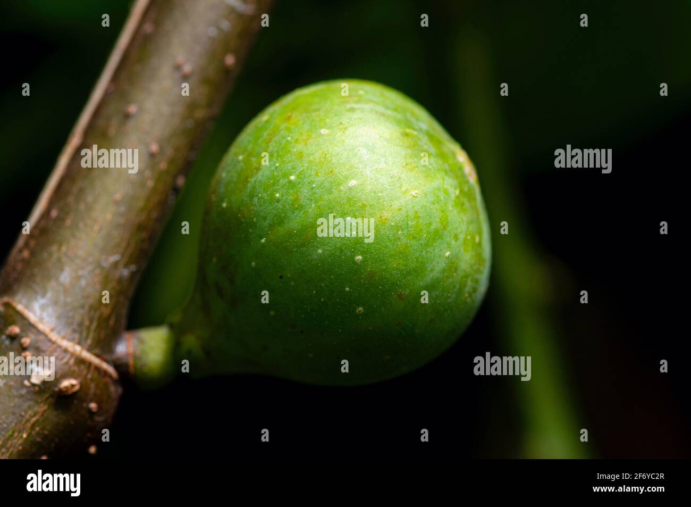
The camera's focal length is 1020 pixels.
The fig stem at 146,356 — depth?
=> 115 mm
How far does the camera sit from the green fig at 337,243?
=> 105 mm
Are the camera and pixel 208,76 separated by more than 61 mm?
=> yep
